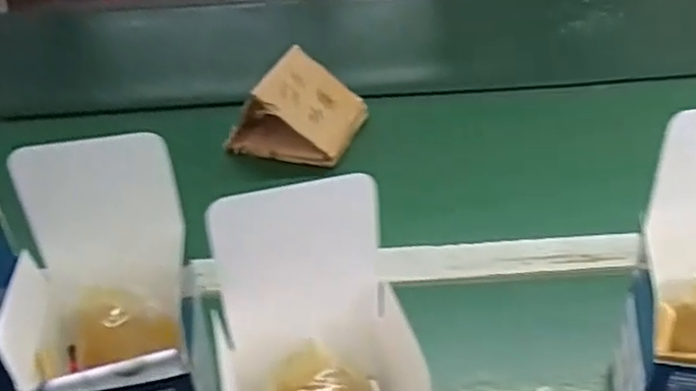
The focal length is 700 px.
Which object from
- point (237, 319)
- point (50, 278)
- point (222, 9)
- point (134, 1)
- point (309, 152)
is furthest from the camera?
point (134, 1)

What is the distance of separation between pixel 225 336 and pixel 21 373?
10.1cm

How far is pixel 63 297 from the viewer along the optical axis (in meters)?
0.420

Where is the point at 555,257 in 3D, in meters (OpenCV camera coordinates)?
(0.162, 0.048, 0.549)

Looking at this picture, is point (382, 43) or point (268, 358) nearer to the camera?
point (268, 358)

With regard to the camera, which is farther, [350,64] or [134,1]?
[134,1]

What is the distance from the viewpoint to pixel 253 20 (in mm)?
914

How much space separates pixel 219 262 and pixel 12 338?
0.112m

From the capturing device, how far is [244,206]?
328 millimetres

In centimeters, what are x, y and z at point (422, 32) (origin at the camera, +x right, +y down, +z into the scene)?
(11.6, -25.3, 109.0)

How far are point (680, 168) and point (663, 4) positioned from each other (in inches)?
26.16

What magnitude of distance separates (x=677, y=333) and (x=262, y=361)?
0.220 metres

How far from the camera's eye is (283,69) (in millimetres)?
679

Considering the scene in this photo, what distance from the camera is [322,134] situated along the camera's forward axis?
665 millimetres

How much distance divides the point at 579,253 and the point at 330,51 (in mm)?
573

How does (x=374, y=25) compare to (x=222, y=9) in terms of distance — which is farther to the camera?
(x=374, y=25)

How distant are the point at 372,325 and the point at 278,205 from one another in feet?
0.314

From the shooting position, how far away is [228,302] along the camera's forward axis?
35.2 cm

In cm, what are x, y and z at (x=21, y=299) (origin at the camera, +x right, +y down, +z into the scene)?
(-17.2, 5.5, 37.1)

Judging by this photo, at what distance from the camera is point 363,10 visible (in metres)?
1.034

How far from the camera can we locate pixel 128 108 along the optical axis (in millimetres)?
776

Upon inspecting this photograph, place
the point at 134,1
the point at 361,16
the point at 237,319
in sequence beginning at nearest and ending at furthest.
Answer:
1. the point at 237,319
2. the point at 361,16
3. the point at 134,1

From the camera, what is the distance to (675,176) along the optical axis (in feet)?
1.236
